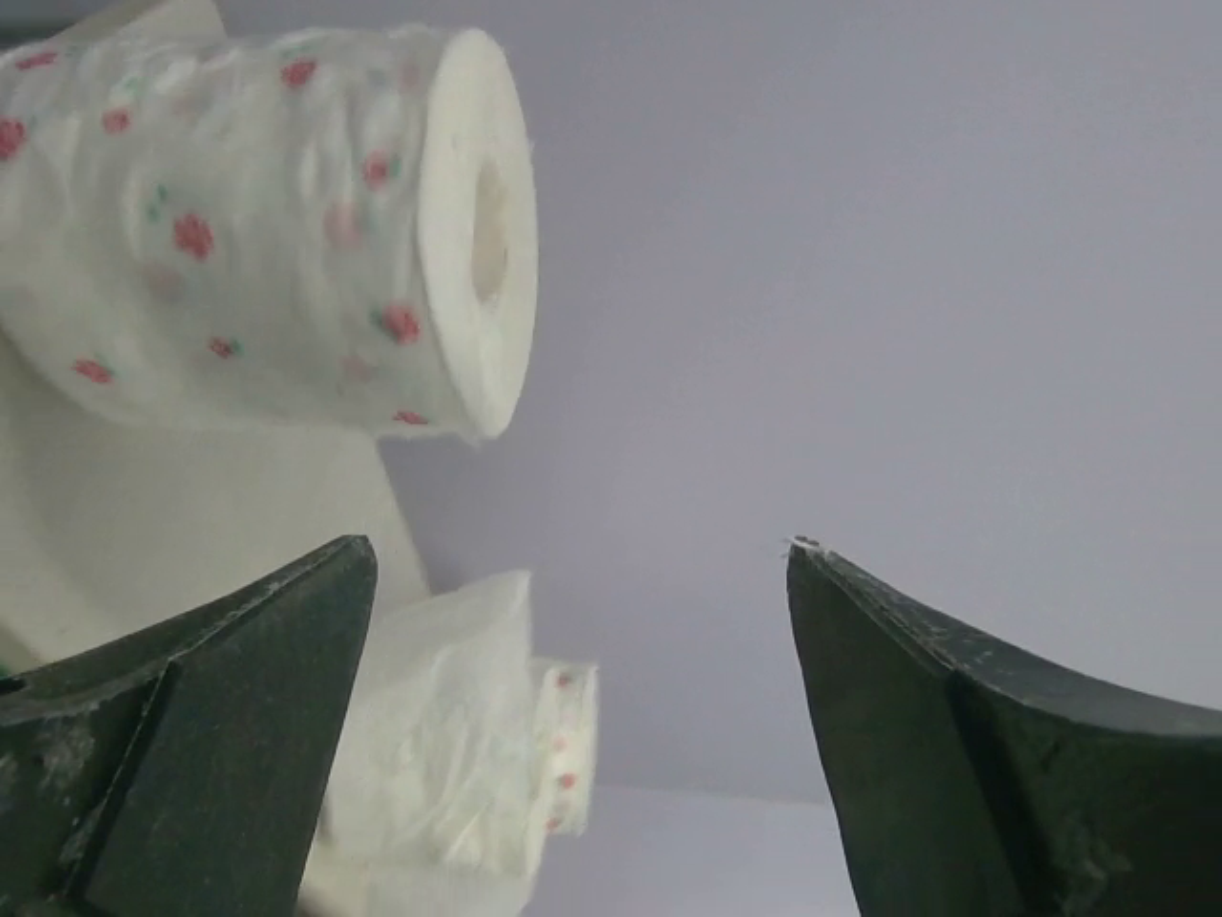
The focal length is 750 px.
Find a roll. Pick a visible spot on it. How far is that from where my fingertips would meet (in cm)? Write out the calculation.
Where the fingertips would meet: pixel (615, 558), depth ≈ 14.9 cm
Roll: pixel (281, 230), depth ≈ 16.3 cm
Ahead = object depth - fingertip depth = 16.3 - 14.9 = 1.4 cm
Right of the fingertips ≈ -7.3 cm
Down from the fingertips ≈ -7.0 cm
Total distance = √(ahead² + right² + down²) = √(1.4² + (-7.3)² + (-7.0)²) = 10.2 cm
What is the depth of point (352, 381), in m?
0.183
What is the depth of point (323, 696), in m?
0.124
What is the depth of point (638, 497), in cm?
57.1
